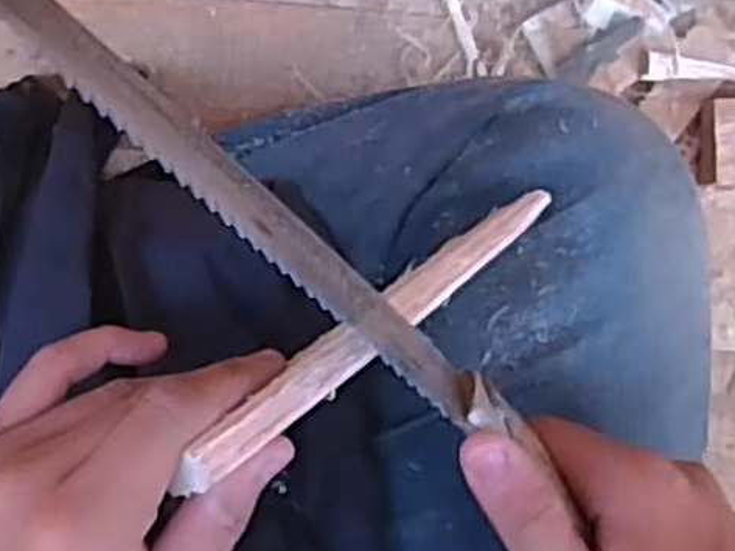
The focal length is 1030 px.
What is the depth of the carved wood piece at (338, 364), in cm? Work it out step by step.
Opposite edges: (175, 496), (537, 192)
Real size ≈ 14.3 cm
Apparent size = √((537 − 175)² + (496 − 192)²) = 473 px
Distance = focal length × real size / apparent size = 1030 × 14.3 / 473 = 31.1 cm
